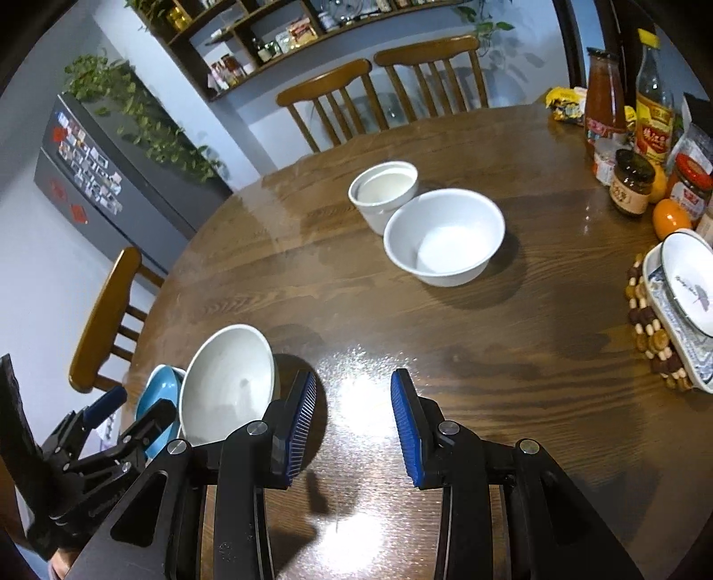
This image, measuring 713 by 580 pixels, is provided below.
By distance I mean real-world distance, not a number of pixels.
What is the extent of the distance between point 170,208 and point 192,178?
232mm

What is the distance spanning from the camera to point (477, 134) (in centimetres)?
37.5

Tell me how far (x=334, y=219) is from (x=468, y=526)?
0.388 m

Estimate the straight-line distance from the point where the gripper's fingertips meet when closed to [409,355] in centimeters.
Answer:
11.5

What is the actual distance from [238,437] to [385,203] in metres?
0.248

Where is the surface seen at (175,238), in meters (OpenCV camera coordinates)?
(-0.883, -0.332, 1.126)

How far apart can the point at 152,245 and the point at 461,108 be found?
1.638 meters

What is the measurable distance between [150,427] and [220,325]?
0.263 m

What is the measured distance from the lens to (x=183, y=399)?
246 millimetres

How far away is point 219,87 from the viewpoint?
2.922 ft

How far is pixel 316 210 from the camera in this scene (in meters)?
0.423

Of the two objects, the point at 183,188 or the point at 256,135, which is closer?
the point at 183,188

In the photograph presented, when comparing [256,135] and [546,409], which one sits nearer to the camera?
[546,409]

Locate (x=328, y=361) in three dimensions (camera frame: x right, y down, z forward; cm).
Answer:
(-2.5, 5.4, 26.4)

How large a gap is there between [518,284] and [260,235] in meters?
0.410

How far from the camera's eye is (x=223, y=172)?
4.130ft

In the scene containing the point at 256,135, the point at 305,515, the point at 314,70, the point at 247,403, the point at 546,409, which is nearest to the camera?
the point at 546,409

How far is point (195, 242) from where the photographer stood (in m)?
0.608

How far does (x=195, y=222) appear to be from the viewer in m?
1.181

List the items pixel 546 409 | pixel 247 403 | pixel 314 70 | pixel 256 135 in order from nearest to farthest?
pixel 546 409 < pixel 247 403 < pixel 314 70 < pixel 256 135

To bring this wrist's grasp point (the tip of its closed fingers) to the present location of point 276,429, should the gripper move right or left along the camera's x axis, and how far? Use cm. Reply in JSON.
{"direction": "left", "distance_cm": 2.6}

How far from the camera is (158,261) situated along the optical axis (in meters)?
1.287

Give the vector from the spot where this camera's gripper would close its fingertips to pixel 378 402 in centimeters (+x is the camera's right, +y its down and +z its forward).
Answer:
(1.9, 4.5, 9.3)

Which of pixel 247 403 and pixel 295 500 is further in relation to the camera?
pixel 247 403

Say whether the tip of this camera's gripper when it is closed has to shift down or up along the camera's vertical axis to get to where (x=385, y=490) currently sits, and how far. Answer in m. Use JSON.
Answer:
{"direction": "down", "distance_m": 0.107}

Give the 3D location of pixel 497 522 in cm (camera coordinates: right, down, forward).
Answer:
(10.2, 15.4, 13.0)

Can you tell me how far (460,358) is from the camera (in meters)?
0.213
